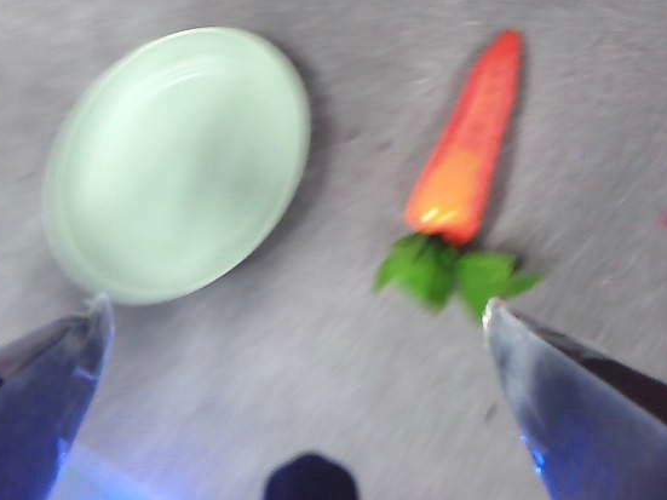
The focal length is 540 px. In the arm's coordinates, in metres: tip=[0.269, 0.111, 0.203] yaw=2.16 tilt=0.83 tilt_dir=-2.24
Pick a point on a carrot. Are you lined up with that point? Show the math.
Carrot: at (447, 201)
Spot straight below the gripper: (407, 388)
Error right in the image ≈ 0.033 m
Error up in the image ≈ 0.091 m
Image right, in the arm's axes = (cos(yaw), sin(yaw)) = (cos(2.16), sin(2.16)) = (-0.556, 0.831)
Image up, in the arm's axes = (-sin(yaw), cos(yaw)) = (-0.831, -0.556)
Move = error right × image right + error up × image up = 0.033 × (-0.556, 0.831) + 0.091 × (-0.831, -0.556) = (-0.094, -0.023) m
New position = tip + move = (0.269, 0.111) + (-0.094, -0.023) = (0.175, 0.088) m
Length of the move = √((-0.094)² + (-0.023)²) = 0.097 m
Lined up (within 0.02 m)? 0.097 ≥ 0.02, so no
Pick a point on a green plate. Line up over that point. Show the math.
Green plate: at (178, 159)
Spot straight below the gripper: (407, 388)
Error right in the image ≈ -0.157 m
Error up in the image ≈ 0.164 m
Image right, in the arm's axes = (cos(yaw), sin(yaw)) = (cos(2.16), sin(2.16)) = (-0.556, 0.831)
Image up, in the arm's axes = (-sin(yaw), cos(yaw)) = (-0.831, -0.556)
Move = error right × image right + error up × image up = -0.157 × (-0.556, 0.831) + 0.164 × (-0.831, -0.556) = (-0.049, -0.222) m
New position = tip + move = (0.269, 0.111) + (-0.049, -0.222) = (0.220, -0.111) m
Length of the move = √((-0.049)² + (-0.222)²) = 0.227 m
Lined up before moving (within 0.02 m)? 0.227 ≥ 0.02, so no
